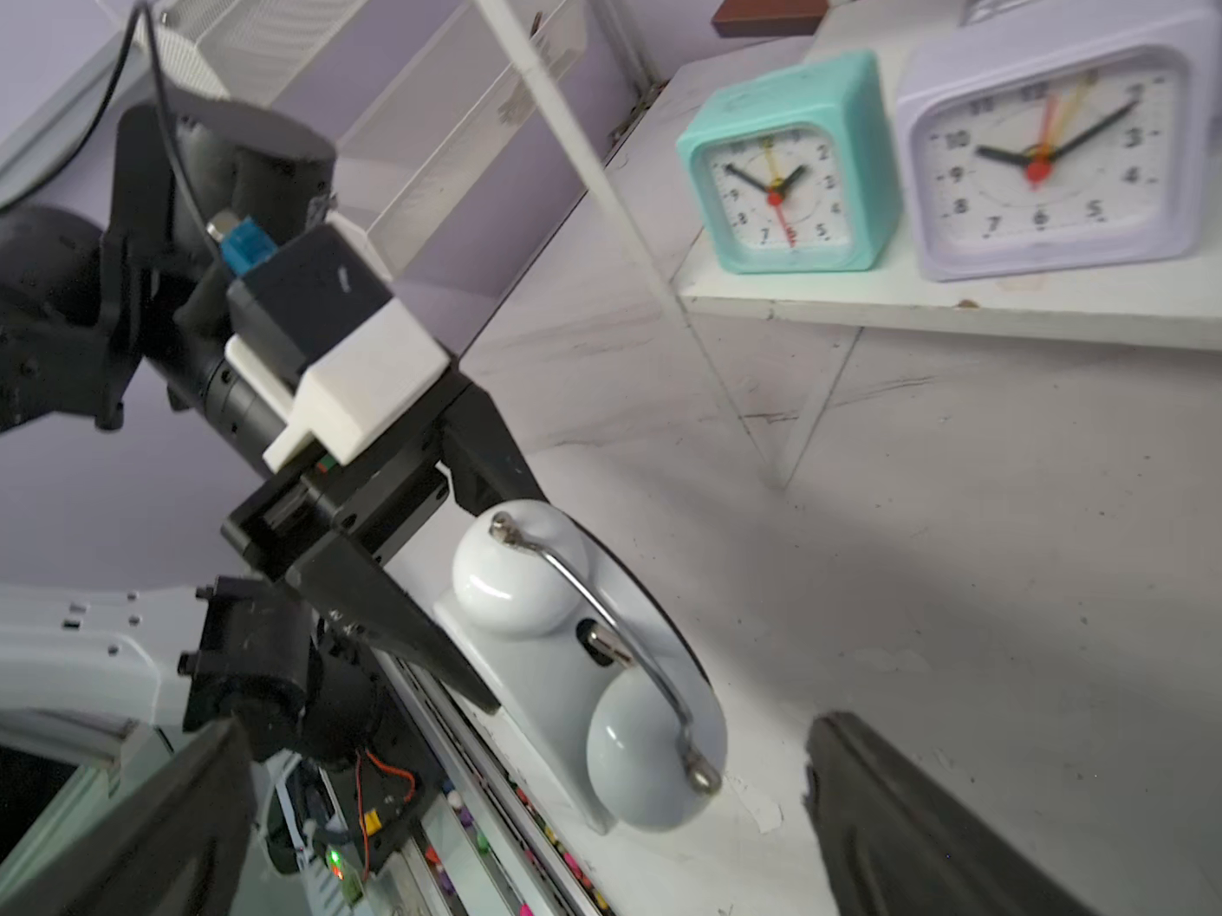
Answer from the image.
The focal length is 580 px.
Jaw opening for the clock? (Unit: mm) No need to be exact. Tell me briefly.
The clock is roughly 46 mm across.
